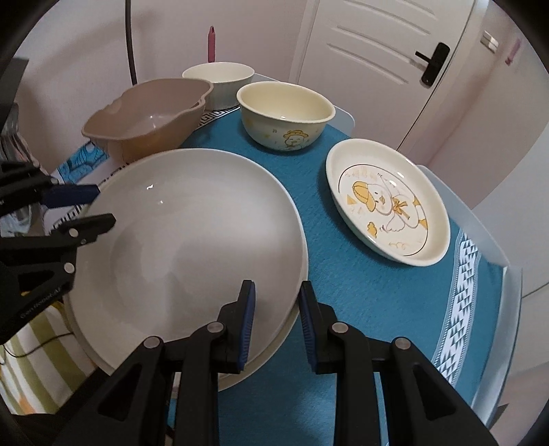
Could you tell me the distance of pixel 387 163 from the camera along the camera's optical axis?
0.217 metres

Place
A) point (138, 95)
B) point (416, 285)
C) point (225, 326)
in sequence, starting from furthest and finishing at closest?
1. point (138, 95)
2. point (416, 285)
3. point (225, 326)

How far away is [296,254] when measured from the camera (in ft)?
0.412

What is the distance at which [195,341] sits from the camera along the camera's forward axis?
66 millimetres

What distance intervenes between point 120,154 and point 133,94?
4.99 inches

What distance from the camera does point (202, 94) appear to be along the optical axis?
0.185 meters

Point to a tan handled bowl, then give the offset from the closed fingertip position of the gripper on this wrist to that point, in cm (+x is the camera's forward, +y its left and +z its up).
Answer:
(147, 116), offset (7.7, 16.7, 19.1)

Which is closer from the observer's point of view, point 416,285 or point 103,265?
point 103,265

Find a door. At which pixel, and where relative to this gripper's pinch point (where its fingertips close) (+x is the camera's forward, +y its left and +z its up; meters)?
[377, 69], offset (0.537, -0.477, 0.810)

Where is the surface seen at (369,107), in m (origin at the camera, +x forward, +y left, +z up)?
(0.853, -0.482, 0.649)

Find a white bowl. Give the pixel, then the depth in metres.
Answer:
(219,82), 0.194 metres

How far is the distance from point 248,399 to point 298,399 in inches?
1.25

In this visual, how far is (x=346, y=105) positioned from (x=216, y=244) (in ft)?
3.701

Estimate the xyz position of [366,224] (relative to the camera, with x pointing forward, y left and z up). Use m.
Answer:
(0.176, -0.082, 0.009)

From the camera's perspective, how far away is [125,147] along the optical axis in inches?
5.31

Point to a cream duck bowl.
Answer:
(286, 115)

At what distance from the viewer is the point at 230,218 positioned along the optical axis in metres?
0.155

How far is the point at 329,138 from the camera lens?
232 mm

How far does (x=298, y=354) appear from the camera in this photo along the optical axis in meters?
0.119

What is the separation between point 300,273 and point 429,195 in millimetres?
198

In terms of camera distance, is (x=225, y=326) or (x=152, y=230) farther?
(x=152, y=230)

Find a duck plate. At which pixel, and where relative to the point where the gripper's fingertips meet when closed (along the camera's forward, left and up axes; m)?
(387, 202), offset (0.066, -0.116, 0.070)

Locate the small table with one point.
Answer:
[480,308]
